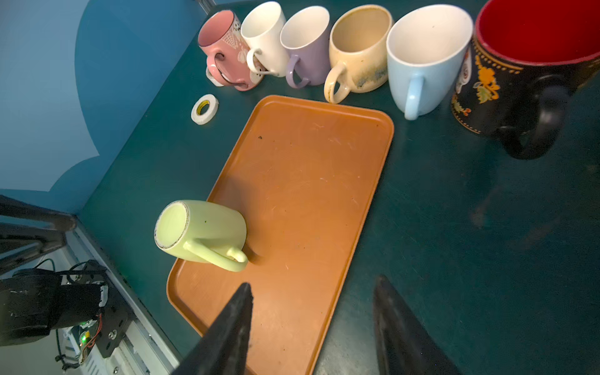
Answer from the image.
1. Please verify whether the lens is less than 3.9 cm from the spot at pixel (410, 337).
no
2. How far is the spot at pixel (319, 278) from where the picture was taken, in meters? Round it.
Somewhere near 0.28 m.
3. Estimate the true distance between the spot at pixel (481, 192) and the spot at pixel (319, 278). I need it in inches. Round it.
About 9 in.
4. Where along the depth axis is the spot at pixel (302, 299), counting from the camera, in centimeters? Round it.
Roughly 28 cm from the viewpoint.
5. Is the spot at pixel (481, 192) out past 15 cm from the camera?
yes
